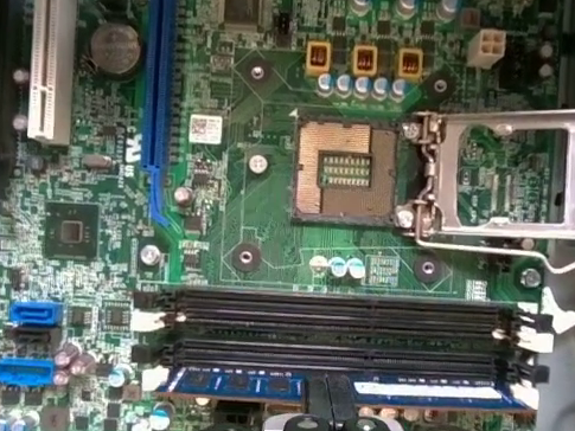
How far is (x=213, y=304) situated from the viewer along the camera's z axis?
0.606 ft

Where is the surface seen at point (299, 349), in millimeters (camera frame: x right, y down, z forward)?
(5, 54, 184)

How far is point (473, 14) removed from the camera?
0.190 meters

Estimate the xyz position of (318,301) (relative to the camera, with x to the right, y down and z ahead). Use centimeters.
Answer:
(1.2, 3.4, 18.5)

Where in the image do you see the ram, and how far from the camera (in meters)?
[270,384], 0.172 meters

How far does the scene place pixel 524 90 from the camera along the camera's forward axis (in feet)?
0.632

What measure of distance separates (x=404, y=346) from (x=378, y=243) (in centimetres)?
4.3

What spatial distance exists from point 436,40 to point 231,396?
16.1cm

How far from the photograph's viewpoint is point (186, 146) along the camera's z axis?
0.192 m

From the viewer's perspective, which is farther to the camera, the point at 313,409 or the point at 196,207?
the point at 196,207

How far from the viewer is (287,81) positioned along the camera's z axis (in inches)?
7.60

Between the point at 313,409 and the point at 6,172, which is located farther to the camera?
the point at 6,172

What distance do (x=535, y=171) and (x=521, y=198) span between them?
13 millimetres

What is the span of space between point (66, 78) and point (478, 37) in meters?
0.161

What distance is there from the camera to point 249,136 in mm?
192

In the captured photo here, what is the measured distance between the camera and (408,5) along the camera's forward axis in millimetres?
186

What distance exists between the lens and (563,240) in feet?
0.629
